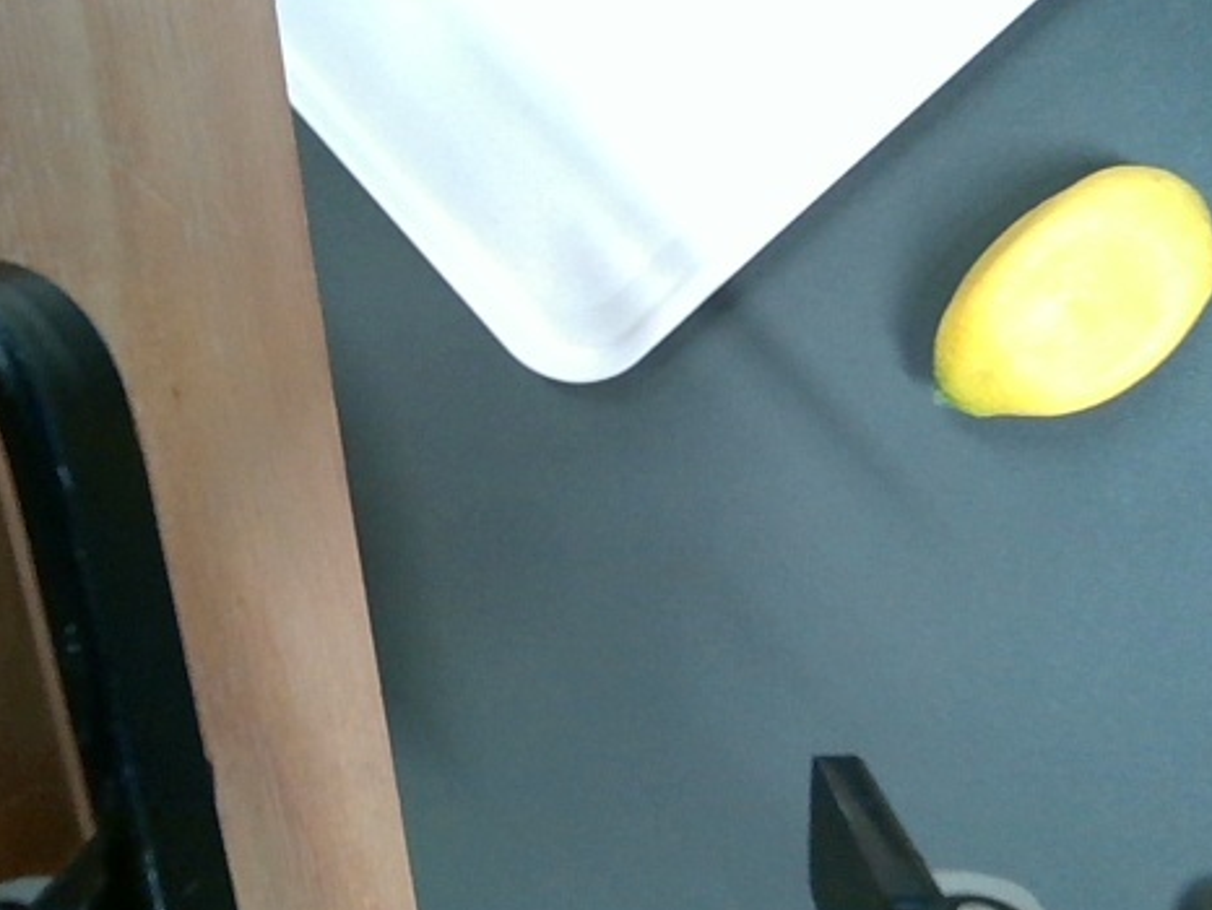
(1) Which side border of the image, left or right, has less space between it and the yellow lemon?
Solution: right
(2) If you stood beside the camera facing the same way as the lens, which side is the black handle on, right or left?
Solution: left
(3) If the yellow lemon slid steadily rightward across the picture while the black handle stayed put, would their side-to-side gap shrink at first?
Solution: no
(4) Does `assert z(the yellow lemon) <= z(the black handle)` pass, with z the distance along the camera's optical axis?
Solution: no
(5) After mirroring the image left-to-right, which would appear higher, the black handle or the yellow lemon?
Solution: the yellow lemon
